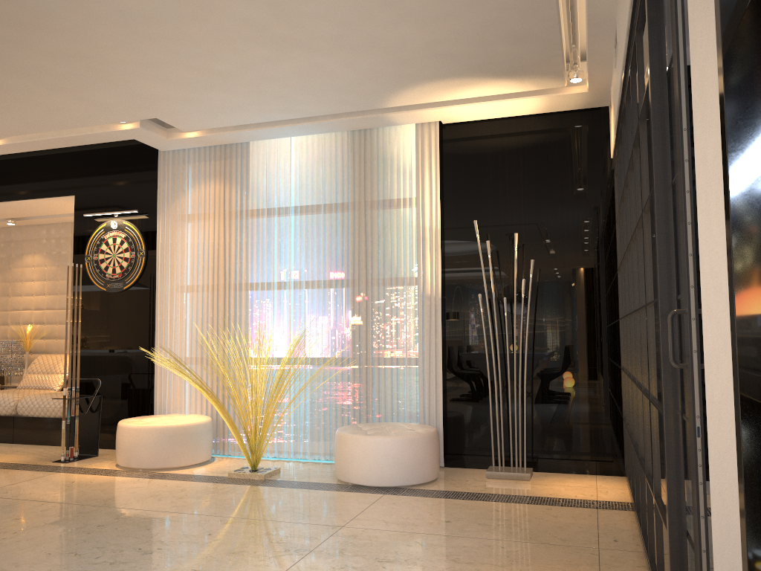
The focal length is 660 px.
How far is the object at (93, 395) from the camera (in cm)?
552.3
